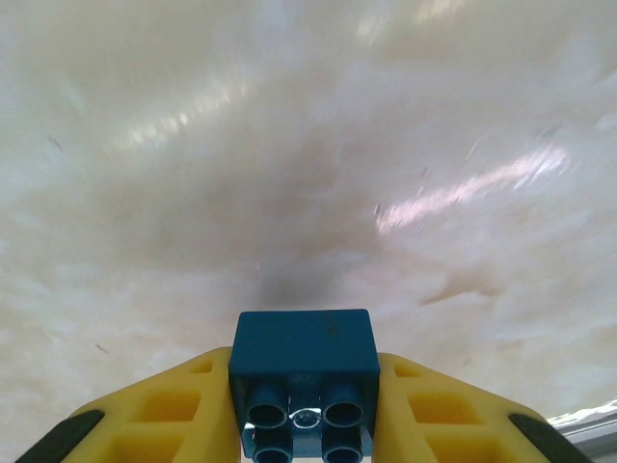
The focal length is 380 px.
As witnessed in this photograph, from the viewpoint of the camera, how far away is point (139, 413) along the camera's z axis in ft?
0.212

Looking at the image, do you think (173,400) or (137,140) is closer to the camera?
(173,400)

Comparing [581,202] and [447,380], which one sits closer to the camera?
[447,380]

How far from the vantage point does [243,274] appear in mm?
121

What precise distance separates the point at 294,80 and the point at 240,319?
0.062 metres

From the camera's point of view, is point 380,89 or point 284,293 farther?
point 284,293

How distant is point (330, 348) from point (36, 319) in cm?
10.6

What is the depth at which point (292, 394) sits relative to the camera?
0.079 meters

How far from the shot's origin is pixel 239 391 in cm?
7.5

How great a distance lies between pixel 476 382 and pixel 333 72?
0.123 metres

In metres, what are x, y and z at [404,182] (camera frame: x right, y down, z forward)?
(0.030, -0.015, 0.110)

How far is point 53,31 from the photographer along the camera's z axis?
0.302 ft

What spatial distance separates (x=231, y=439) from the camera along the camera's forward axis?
0.224 ft

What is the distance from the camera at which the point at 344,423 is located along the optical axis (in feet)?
0.251

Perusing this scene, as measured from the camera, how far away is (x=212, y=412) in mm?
65

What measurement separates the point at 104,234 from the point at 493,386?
14.8cm

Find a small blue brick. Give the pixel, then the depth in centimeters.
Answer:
(303, 349), 8.1 centimeters

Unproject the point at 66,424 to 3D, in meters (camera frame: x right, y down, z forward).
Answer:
(-0.038, 0.030, 0.060)
